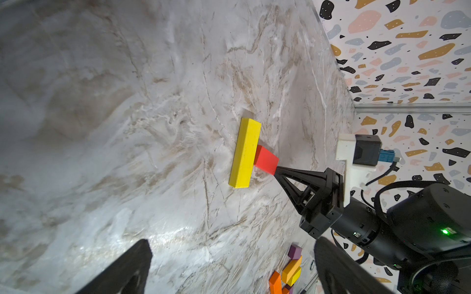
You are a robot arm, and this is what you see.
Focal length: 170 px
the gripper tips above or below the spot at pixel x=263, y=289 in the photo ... above
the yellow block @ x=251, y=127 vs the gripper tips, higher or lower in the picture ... higher
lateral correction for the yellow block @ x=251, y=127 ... right
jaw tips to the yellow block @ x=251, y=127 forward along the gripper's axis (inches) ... 5.9
